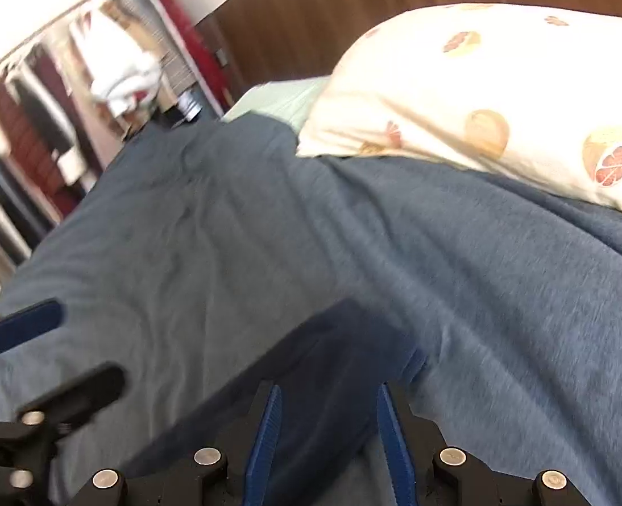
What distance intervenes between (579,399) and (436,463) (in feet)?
0.474

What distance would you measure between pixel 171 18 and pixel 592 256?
5.226 ft

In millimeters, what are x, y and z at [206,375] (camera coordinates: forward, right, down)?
(307, -100, 113)

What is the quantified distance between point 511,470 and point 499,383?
0.178 feet

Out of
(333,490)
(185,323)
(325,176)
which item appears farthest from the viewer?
(325,176)

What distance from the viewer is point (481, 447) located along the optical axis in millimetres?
162

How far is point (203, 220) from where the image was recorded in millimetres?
543

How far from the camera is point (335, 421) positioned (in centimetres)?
22.3

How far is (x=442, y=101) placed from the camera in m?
0.337

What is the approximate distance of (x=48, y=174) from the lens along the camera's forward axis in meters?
1.097

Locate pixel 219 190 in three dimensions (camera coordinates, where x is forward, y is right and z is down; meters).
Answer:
(0.598, -0.159, -0.111)

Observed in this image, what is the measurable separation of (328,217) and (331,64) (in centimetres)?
74.8

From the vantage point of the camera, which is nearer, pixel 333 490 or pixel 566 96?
pixel 333 490

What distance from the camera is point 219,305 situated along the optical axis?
366 millimetres

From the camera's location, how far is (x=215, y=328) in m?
0.346

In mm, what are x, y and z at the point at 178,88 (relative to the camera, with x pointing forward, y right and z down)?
(1267, -543, -687)

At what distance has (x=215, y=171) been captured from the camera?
2.109 ft

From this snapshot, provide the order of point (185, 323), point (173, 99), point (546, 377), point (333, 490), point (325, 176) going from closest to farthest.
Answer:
point (546, 377) → point (333, 490) → point (185, 323) → point (325, 176) → point (173, 99)

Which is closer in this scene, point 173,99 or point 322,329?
point 322,329

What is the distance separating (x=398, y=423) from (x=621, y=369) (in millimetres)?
148

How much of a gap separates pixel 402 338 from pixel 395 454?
171 mm

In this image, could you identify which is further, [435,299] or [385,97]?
[385,97]

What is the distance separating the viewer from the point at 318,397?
0.233 metres
